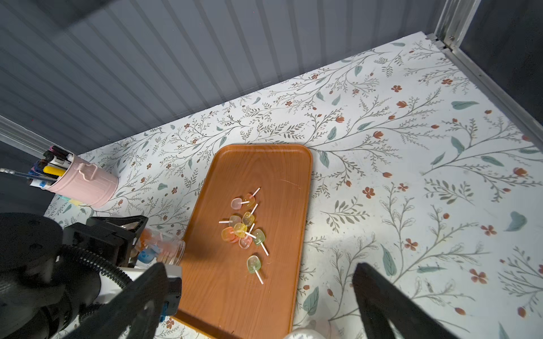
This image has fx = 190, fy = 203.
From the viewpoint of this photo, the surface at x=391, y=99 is 14.1 inches away.
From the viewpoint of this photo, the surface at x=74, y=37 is 16.2 inches away.
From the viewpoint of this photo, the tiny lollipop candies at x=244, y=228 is 13.0 inches away.
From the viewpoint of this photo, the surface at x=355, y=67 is 16.9 inches away.
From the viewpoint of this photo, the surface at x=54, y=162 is 16.7 inches away.
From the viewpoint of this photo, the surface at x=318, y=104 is 16.4 inches away.
